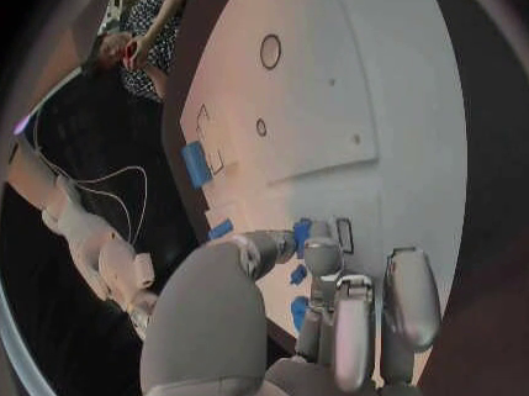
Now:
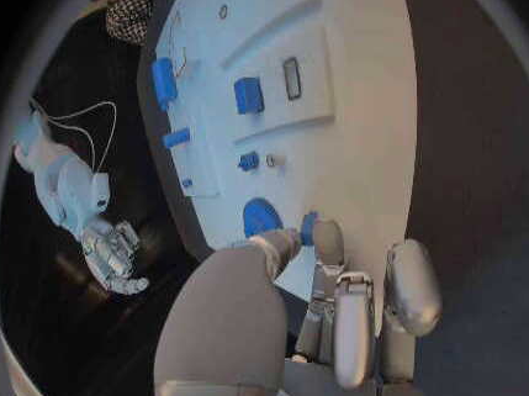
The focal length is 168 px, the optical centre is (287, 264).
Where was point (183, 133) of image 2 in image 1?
[226, 225]
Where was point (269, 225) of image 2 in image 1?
hidden
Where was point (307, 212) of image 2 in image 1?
hidden
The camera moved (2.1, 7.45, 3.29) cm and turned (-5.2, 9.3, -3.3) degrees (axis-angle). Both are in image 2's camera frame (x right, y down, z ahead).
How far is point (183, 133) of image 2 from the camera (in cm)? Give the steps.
Same point in image 1: (226, 225)
Lens distortion: too large to triangulate
Estimated depth ≈ 17.8 cm
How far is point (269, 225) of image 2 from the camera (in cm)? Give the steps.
Same point in image 1: hidden, so can't triangulate
Estimated depth ≈ 17.2 cm
